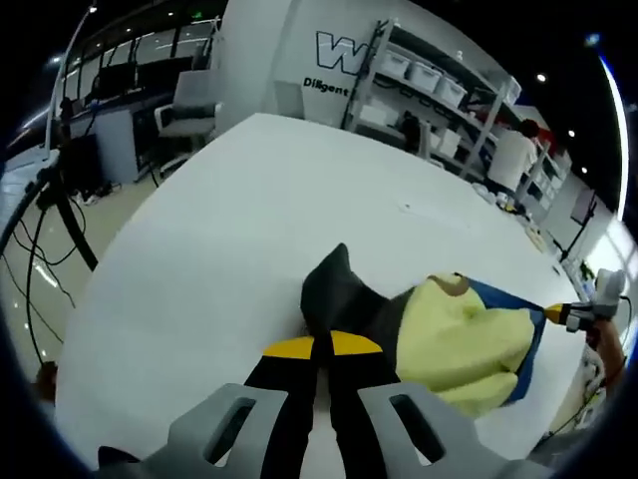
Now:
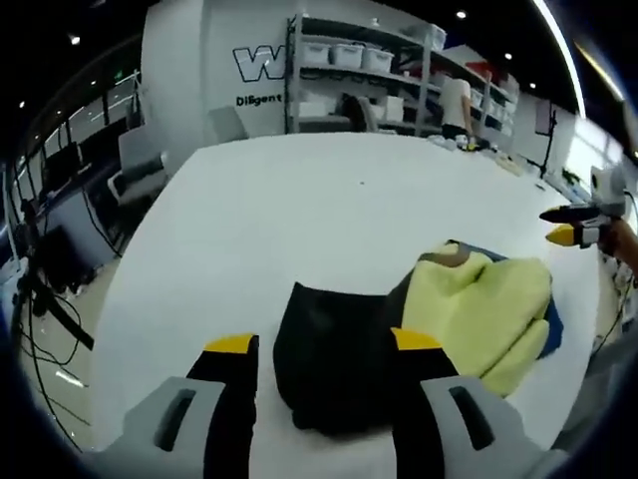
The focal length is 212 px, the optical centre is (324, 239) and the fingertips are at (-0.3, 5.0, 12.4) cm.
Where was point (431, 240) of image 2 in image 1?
[441, 268]
